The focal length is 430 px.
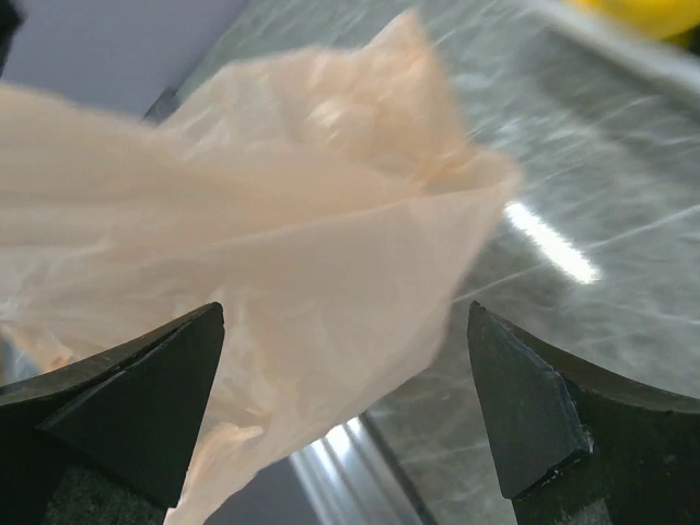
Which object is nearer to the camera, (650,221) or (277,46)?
(650,221)

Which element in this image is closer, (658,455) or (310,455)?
(658,455)

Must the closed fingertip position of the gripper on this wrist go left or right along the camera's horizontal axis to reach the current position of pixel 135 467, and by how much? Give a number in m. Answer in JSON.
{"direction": "left", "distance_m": 0.043}

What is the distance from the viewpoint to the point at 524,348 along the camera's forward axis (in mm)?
101

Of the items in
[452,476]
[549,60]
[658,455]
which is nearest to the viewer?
[658,455]

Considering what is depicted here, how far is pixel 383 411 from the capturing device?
1.347 feet

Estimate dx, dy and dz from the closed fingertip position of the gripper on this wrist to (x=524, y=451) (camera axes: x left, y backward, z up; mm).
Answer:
(-43, 52, -25)

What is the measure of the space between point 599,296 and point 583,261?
3.2 cm

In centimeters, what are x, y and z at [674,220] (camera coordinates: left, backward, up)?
(-24.7, -33.3, 3.1)

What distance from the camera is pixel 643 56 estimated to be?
27.5cm

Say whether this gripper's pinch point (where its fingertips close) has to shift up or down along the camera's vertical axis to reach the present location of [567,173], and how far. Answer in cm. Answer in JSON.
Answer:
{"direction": "up", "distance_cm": 9.6}

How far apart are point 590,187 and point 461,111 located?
0.16 metres

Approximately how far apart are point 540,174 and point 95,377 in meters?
0.39

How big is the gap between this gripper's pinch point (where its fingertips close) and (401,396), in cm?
28.3

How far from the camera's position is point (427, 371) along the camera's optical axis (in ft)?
1.31

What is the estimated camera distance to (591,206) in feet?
1.20

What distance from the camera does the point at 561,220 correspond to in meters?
0.38

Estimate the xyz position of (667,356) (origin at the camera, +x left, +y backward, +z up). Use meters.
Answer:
(-0.228, -0.313, -0.070)

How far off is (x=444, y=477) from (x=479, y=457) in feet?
0.12

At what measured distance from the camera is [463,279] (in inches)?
15.95

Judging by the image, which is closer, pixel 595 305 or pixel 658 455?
pixel 658 455

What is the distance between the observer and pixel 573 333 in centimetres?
34.7

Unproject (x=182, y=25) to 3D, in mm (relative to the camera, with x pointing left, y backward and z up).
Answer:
(289, -696, 384)

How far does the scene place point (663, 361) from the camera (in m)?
0.31

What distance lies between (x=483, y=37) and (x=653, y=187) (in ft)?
0.79

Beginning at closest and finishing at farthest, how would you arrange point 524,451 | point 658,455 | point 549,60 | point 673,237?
point 658,455
point 524,451
point 673,237
point 549,60

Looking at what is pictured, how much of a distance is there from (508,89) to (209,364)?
413 mm
